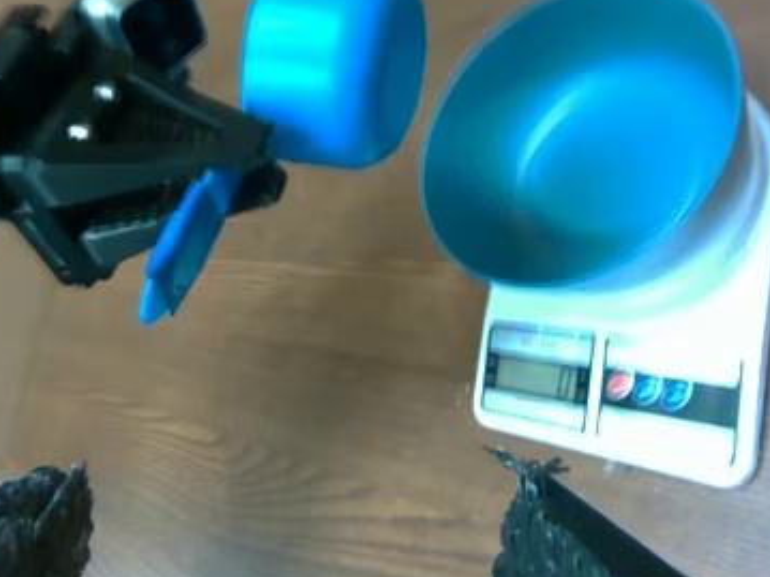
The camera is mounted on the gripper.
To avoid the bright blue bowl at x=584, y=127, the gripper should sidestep left.
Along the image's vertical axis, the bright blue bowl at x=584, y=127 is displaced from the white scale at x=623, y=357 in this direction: up.
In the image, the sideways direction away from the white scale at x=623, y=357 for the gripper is left.
